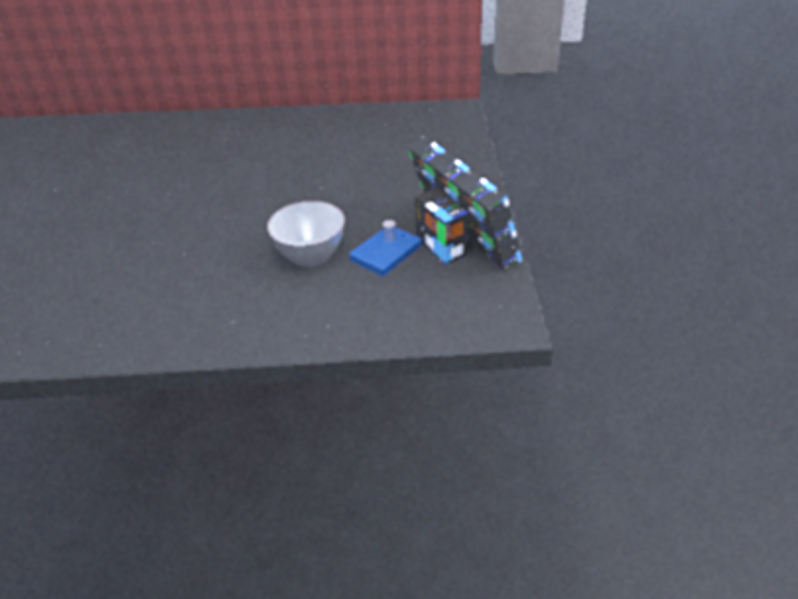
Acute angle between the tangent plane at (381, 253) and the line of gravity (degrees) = 89
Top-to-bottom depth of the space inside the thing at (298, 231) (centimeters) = 4
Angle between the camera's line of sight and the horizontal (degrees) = 42
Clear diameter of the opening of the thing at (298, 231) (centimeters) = 9
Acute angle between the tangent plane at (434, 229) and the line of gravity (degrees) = 0
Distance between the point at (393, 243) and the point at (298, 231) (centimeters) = 12
